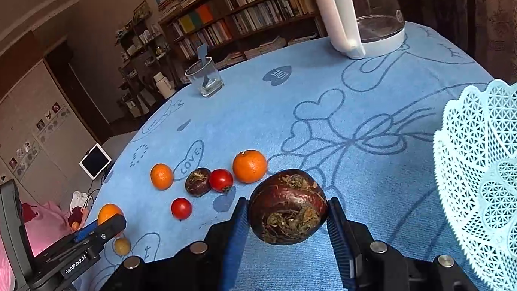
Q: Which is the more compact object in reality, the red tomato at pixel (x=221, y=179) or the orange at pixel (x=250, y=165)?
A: the red tomato
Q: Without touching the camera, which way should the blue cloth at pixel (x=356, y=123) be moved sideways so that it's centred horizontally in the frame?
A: left
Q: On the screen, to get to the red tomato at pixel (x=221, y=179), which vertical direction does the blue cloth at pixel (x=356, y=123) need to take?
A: down
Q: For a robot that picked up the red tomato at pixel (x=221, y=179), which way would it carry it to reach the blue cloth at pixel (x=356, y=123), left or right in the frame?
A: right
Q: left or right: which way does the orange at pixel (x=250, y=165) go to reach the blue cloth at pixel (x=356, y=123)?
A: right
